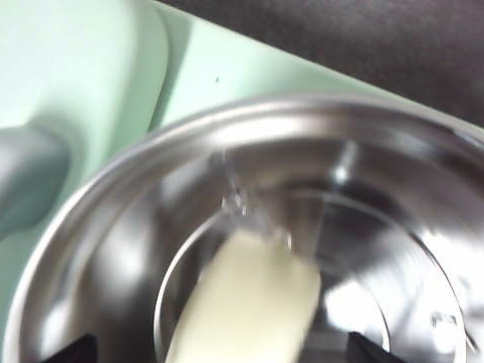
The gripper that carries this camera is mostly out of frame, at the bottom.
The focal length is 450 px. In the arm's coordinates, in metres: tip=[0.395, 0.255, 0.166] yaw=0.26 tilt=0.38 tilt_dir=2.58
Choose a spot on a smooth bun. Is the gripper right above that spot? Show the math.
Smooth bun: at (242, 333)
Spot straight below the gripper: (223, 348)
Error right in the image ≈ 0.005 m
Error up in the image ≈ 0.005 m
Image right, in the arm's axes = (cos(yaw), sin(yaw)) = (cos(0.26), sin(0.26)) = (0.966, 0.257)
Image up, in the arm's axes = (-sin(yaw), cos(yaw)) = (-0.257, 0.966)
Move = error right × image right + error up × image up = 0.005 × (0.966, 0.257) + 0.005 × (-0.257, 0.966) = (0.004, 0.006) m
Goal = tip + move = (0.395, 0.255) + (0.004, 0.006) = (0.399, 0.261) m
Distance to move = √(0.004² + 0.006²) = 0.007 m
Lined up (within 0.02 m)? 0.007 < 0.02, so yes
